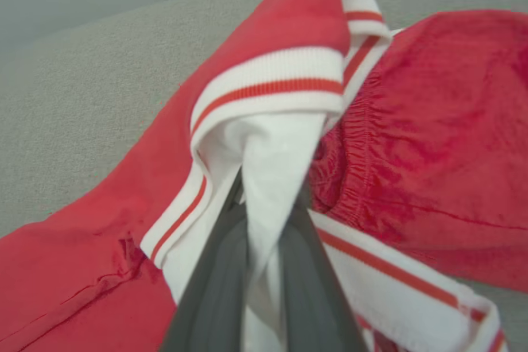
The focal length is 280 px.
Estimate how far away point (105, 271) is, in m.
0.198
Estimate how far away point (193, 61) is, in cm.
28.1
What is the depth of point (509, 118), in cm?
16.9
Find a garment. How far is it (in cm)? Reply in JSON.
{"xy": [466, 163], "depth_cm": 16.3}
